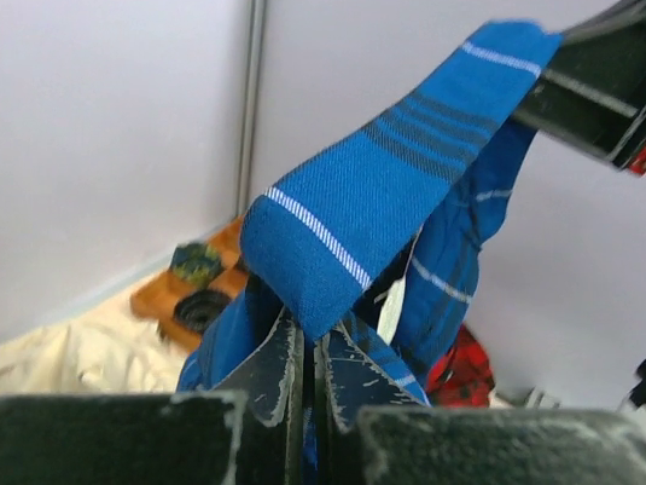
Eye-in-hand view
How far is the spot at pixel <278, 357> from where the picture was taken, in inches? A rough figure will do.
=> about 4 in
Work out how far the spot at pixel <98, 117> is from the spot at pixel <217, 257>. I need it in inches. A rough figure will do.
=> about 13 in
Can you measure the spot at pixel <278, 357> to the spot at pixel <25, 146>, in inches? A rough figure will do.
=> about 28 in
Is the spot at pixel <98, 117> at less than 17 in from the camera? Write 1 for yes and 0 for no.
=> 0
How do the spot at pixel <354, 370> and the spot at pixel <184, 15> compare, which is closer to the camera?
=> the spot at pixel <354, 370>
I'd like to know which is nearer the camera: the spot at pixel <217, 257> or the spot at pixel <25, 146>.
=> the spot at pixel <25, 146>
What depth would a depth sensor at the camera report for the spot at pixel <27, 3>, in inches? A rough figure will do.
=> about 23 in
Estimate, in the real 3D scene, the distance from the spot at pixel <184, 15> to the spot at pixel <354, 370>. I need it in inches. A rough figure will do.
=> about 32 in
